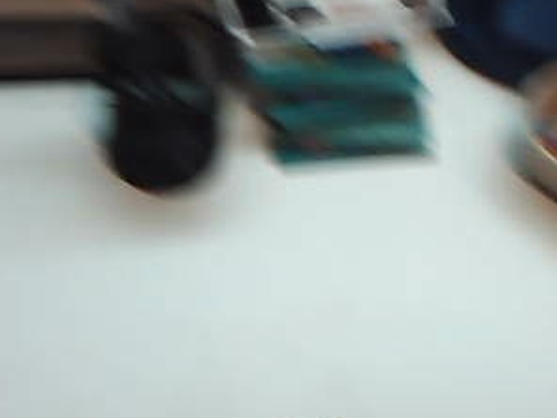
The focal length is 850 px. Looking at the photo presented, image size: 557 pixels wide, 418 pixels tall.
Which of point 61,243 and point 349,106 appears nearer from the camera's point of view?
point 61,243

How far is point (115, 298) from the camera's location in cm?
57.9

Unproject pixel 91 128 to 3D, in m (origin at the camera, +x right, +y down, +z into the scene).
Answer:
(-0.135, -0.059, 0.646)

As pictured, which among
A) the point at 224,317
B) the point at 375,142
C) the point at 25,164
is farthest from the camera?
the point at 375,142

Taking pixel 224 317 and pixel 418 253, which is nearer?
pixel 224 317

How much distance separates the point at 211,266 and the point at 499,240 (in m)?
0.219

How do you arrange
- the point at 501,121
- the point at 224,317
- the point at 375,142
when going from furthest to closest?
the point at 501,121 > the point at 375,142 > the point at 224,317

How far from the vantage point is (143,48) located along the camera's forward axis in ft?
1.865

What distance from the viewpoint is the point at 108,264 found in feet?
1.941

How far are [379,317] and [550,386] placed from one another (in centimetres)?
12.7

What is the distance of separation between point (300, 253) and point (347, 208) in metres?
0.054

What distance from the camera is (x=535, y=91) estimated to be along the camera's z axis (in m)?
0.665

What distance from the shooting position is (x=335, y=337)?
0.585 metres

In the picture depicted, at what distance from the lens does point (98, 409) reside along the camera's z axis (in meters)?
0.542

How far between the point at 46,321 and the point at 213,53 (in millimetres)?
218

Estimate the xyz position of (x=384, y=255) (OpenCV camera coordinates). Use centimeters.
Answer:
(7.7, 3.4, 62.5)

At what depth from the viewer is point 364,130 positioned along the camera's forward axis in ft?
2.175

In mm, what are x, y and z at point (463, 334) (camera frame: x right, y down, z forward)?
(130, 88, 600)

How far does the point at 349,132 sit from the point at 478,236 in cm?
12.8

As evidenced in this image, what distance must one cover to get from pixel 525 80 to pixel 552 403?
0.284 metres

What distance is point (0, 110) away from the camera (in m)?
0.643

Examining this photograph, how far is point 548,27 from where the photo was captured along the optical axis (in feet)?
2.301

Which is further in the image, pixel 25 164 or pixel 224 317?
pixel 25 164
